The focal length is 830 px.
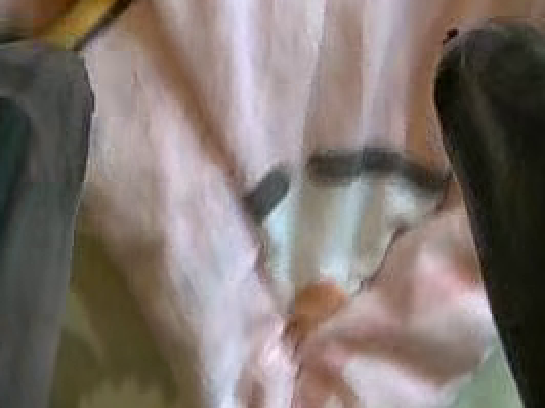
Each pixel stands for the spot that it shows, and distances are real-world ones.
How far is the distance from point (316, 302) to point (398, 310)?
25 millimetres

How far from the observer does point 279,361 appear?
246 mm

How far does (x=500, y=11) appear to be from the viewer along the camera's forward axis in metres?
0.25

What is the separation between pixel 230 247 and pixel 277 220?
0.061ft

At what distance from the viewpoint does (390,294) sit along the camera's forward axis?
0.25 metres

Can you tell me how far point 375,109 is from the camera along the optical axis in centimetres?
25.2

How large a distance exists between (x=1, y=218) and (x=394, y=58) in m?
0.20

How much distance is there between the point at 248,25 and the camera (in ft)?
0.77

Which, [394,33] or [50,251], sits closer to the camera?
[50,251]

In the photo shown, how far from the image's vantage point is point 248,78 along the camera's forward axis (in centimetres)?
23.6

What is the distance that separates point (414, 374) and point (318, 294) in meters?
0.04

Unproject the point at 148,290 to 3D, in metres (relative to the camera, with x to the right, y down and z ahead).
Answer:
(-0.036, 0.025, 0.239)

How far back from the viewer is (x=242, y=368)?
242 millimetres

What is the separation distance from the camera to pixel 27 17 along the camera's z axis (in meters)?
0.25

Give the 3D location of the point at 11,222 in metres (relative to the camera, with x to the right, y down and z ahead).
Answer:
(-0.020, 0.001, 0.062)

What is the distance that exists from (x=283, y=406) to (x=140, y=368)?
0.06 metres

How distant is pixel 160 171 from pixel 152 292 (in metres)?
0.04

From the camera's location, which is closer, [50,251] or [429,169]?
[50,251]

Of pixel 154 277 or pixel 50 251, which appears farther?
pixel 154 277

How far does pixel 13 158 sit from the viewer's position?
6.5cm

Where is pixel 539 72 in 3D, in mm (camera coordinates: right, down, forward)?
(25, -13, 78)
